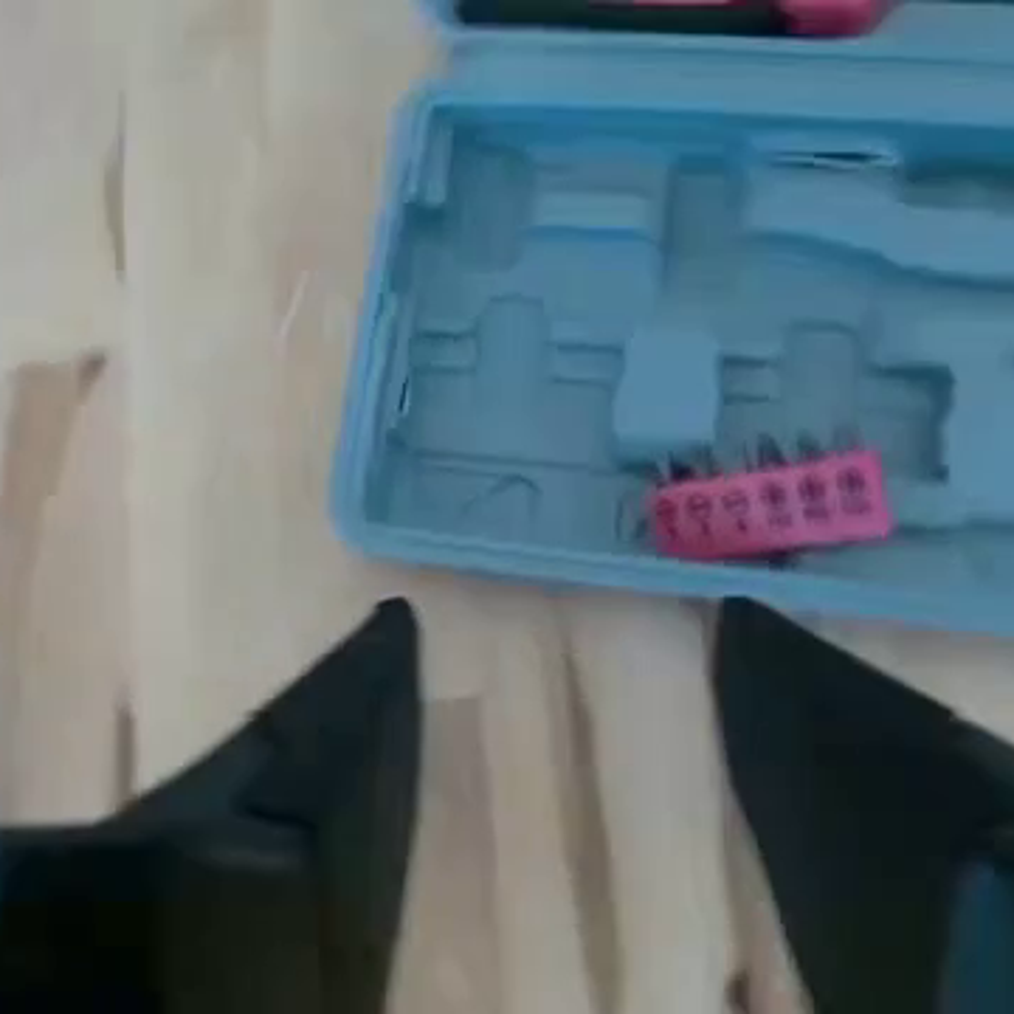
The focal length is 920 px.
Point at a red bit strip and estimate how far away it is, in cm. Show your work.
Position in the image: (773, 508)
Endpoints: (652, 530), (885, 491)
Size in the image = √((885 - 652)² + (530 - 491)²) = 236 px
True size ≈ 5.0 cm
Distance = focal length × true size / size in the image = 920 × 5.0 / 236 = 19.5 cm
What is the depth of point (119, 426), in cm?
24.2
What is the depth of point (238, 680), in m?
0.223
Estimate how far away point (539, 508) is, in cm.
21.3
